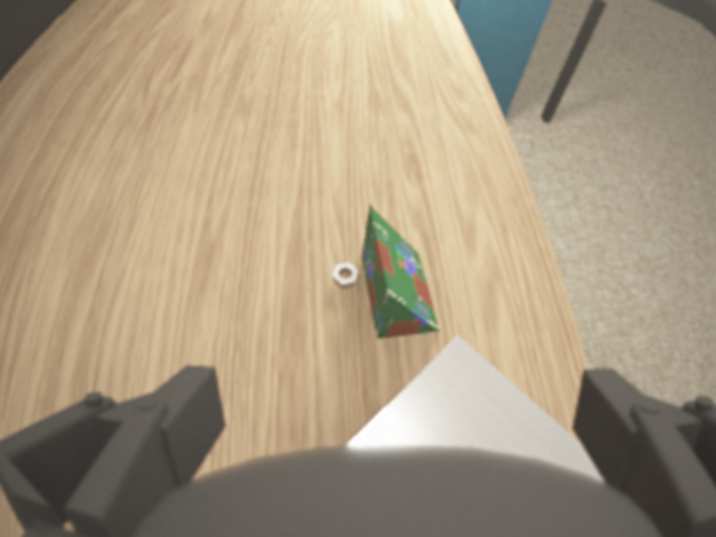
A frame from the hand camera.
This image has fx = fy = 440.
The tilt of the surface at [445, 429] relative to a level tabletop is 0 degrees.
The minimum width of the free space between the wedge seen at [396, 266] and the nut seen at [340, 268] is 0.007 metres.
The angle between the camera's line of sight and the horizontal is 56 degrees.
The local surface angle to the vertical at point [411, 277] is 37 degrees.
